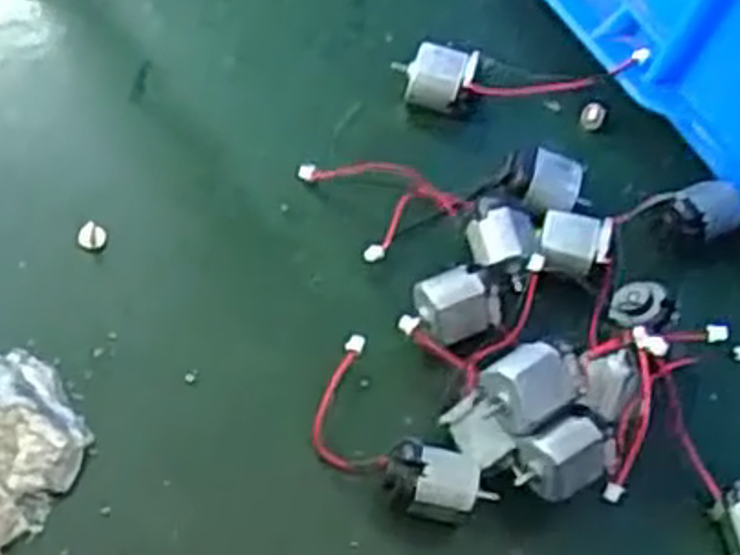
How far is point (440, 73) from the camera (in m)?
0.37
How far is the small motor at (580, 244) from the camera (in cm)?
34.1
